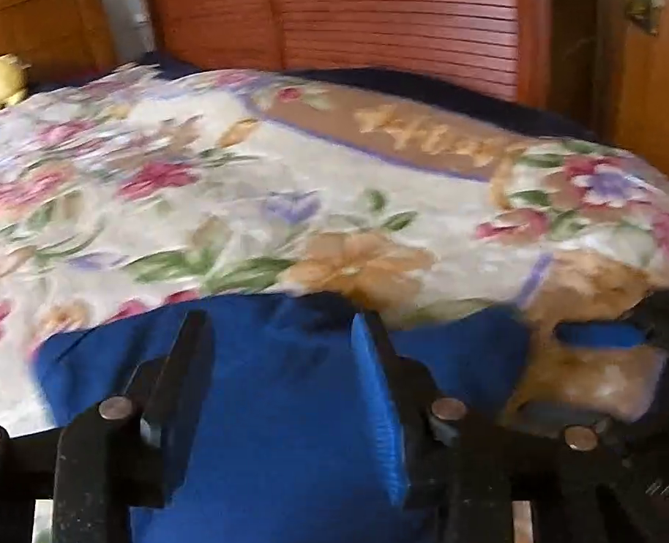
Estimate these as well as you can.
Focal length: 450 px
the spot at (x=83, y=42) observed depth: 1475 millimetres
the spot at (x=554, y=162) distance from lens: 560 millimetres
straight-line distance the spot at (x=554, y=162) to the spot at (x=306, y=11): 725 millimetres
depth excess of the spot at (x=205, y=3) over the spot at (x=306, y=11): 244 millimetres
